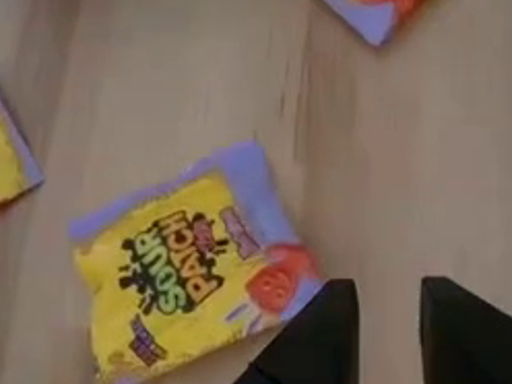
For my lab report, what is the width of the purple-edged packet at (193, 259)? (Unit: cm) 7.7 cm
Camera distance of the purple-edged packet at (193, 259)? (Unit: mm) 235 mm
